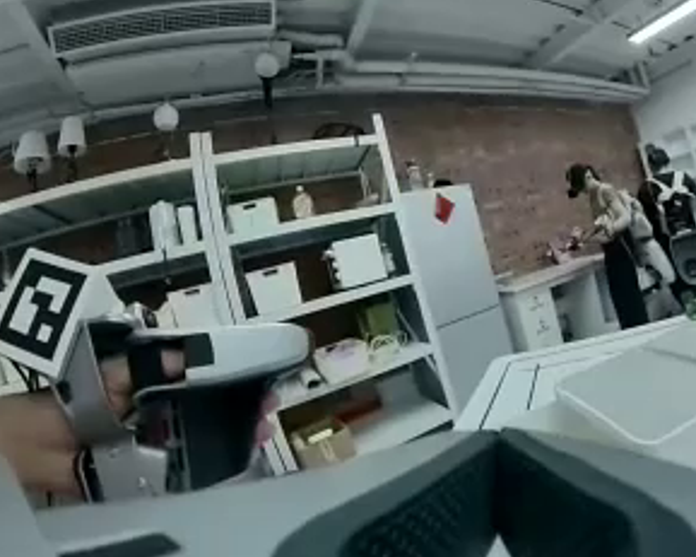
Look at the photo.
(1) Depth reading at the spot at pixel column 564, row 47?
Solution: Around 2.49 metres.
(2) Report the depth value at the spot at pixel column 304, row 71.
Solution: Around 2.57 metres.
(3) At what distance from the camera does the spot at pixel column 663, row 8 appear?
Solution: Around 1.92 metres.
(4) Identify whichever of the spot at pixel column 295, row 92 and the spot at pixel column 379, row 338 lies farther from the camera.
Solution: The spot at pixel column 295, row 92.
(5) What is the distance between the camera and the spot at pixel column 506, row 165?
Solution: Around 2.99 metres.
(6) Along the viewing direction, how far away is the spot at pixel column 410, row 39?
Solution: Around 2.65 metres.
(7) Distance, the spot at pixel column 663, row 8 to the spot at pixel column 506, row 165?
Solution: Around 2.22 metres.
